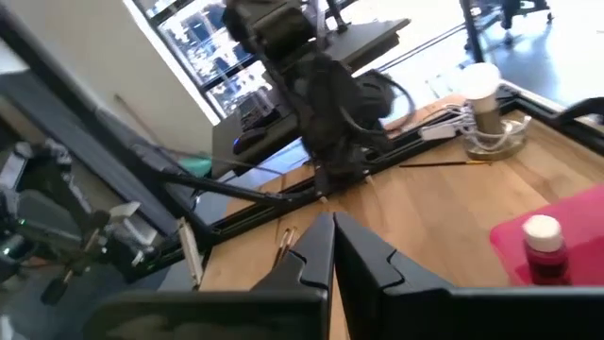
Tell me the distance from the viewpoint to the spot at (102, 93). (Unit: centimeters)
324.0 centimeters
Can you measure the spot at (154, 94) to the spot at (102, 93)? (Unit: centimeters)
52.1 centimeters
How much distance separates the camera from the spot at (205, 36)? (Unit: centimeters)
324.6 centimeters
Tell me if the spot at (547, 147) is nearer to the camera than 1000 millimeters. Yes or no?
yes
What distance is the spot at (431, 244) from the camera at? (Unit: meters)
0.444 meters
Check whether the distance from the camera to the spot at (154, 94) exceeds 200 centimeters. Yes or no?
yes
